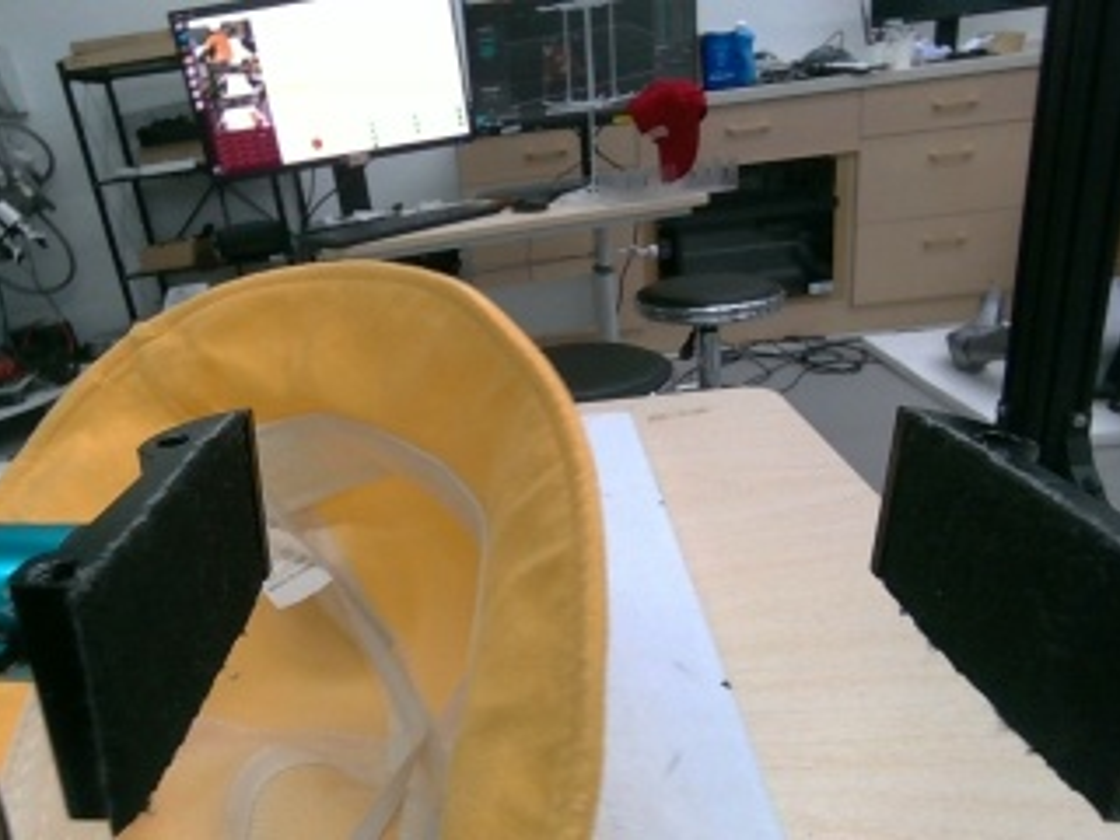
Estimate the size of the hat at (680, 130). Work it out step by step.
True size ≈ 18.4 cm
Edges: (654, 81), (695, 158)
Apparent size = √((695 − 654)² + (158 − 81)²) = 87 px
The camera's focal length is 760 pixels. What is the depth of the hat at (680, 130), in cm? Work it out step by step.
Distance = focal length × true size / apparent size = 760 × 18.4 / 87 = 160.7 cm
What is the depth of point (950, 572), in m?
0.085
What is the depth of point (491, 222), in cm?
158.0
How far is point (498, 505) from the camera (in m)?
0.151
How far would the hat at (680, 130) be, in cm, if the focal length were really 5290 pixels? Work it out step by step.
Distance = focal length × true size / apparent size = 5290 × 18.4 / 87 = 1118.8 cm
